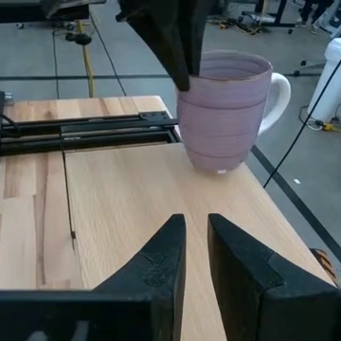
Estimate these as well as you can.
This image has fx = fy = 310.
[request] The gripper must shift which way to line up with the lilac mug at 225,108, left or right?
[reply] Confirmed: right.
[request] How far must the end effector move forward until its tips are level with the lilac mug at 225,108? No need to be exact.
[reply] 156 mm.
